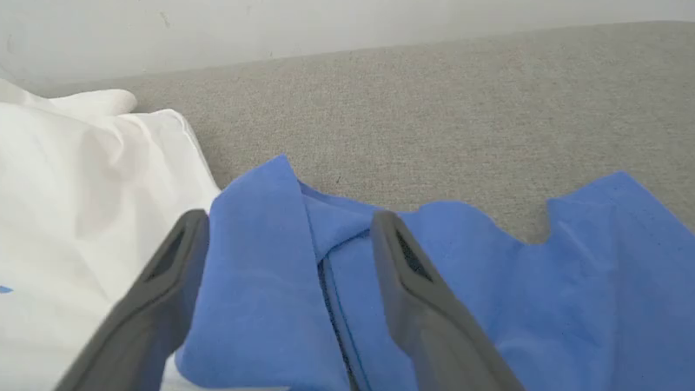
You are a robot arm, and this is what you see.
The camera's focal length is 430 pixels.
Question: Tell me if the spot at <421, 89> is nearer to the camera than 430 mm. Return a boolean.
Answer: true

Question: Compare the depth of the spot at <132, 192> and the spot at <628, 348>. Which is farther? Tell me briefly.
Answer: The spot at <132, 192> is more distant.

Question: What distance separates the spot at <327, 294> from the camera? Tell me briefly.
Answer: 195 mm, roughly.

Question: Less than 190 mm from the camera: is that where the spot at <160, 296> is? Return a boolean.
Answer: true

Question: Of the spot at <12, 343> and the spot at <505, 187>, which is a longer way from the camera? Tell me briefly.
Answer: The spot at <505, 187> is the farther one.

